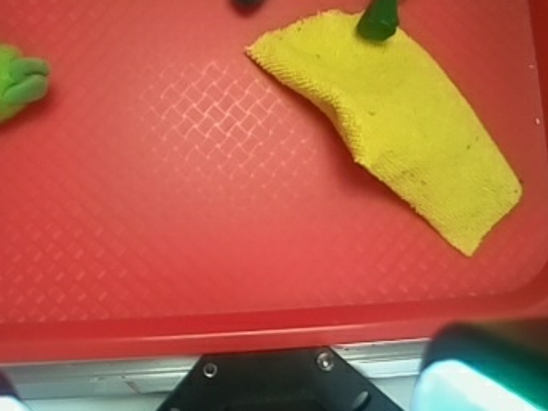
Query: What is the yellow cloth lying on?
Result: The yellow cloth is lying on a red tray.
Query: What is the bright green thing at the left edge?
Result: Possibly a soft green toy, partly out of view
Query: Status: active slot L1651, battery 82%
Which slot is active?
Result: The active slot is L1651.
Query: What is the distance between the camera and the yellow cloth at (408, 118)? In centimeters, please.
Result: 27.1 cm.
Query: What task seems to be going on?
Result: Possibly picking up or sorting items
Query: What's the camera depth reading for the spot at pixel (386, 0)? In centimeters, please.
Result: 27.5 cm.
